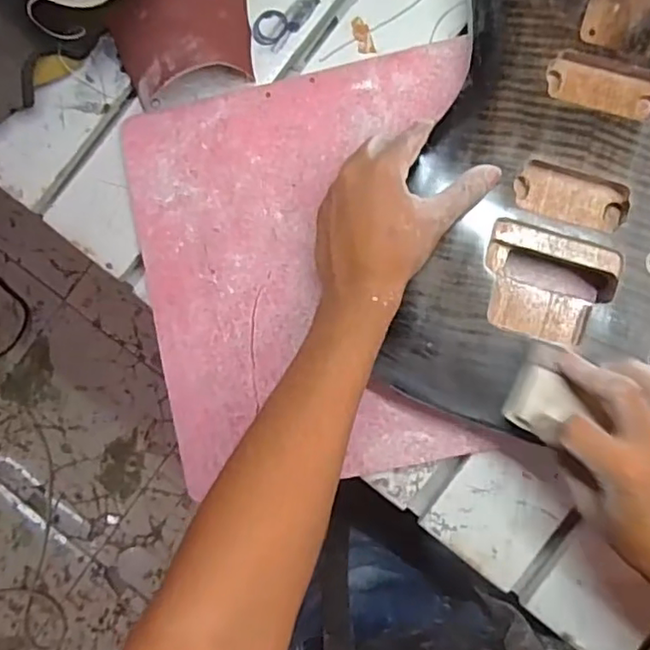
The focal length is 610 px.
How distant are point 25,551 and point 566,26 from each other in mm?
1458

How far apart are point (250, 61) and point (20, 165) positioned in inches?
8.77

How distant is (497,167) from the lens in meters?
0.435

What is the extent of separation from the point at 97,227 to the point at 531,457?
0.415 meters

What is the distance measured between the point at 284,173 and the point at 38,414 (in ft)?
3.700

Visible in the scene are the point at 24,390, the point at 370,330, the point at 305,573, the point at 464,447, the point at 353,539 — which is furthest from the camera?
the point at 24,390

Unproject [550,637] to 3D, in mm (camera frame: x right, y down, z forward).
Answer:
(181, 250, 492)

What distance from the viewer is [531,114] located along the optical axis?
0.439 metres

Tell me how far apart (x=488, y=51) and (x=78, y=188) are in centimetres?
36.4

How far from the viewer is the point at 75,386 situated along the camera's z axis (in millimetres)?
1385

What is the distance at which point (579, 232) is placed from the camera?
1.447ft

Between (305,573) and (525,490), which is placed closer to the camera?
(305,573)

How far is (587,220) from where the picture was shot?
0.452 metres

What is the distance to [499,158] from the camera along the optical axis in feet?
1.448

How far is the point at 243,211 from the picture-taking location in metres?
0.510

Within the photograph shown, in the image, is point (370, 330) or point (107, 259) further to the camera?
point (107, 259)

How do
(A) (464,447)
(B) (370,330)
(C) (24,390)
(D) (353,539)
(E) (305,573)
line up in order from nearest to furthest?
(E) (305,573) → (B) (370,330) → (A) (464,447) → (D) (353,539) → (C) (24,390)

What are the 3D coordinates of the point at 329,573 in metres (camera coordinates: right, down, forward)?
(0.005, 0.236, 0.593)

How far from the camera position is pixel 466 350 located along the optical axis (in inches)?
17.73

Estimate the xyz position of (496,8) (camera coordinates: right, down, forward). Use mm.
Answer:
(132, -242, 444)

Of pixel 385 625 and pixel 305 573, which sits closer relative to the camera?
pixel 305 573

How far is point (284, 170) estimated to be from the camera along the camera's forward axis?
0.505m

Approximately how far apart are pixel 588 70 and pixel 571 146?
0.229ft
